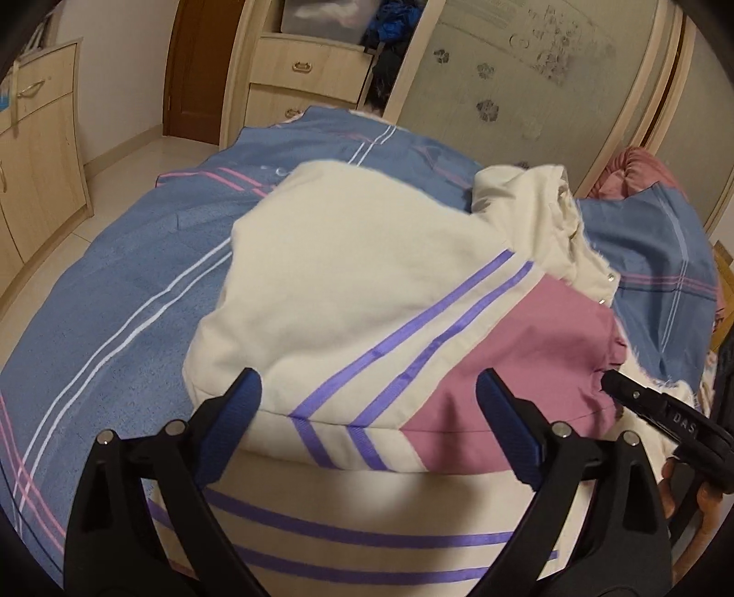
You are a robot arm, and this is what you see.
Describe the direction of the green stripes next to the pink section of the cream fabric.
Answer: Those stripes are purple, and run diagonally.
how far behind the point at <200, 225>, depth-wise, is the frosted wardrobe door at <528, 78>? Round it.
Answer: 35 cm.
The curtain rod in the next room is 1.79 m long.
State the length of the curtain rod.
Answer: 1.79 m
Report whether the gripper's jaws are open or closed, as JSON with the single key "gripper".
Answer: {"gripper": "open"}
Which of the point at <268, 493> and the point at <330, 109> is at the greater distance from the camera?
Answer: The point at <330, 109>.
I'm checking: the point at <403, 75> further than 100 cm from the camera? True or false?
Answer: False.
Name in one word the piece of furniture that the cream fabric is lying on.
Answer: Bed
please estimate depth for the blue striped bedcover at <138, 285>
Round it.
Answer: 15 cm.
